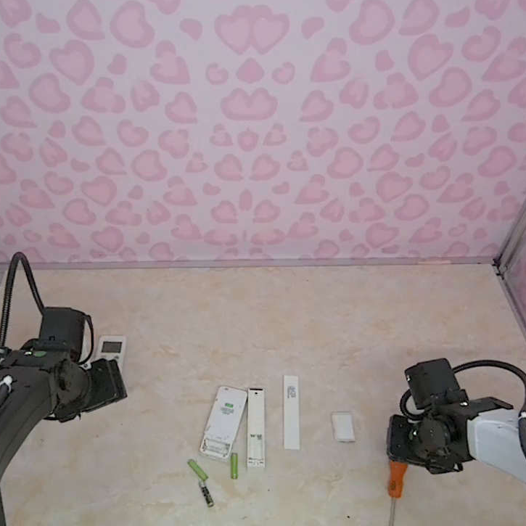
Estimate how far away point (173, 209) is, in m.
1.15
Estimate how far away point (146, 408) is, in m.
1.00
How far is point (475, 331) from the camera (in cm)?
112.3
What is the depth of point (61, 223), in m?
1.17
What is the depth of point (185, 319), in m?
1.14
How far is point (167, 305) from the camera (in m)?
1.16
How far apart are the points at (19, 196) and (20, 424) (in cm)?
68.6
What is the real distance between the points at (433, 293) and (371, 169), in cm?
30.9
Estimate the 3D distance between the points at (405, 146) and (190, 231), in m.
0.47
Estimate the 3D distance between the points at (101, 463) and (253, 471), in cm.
26.0
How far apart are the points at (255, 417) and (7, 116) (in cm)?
70.4
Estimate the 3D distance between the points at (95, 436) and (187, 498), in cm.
19.8
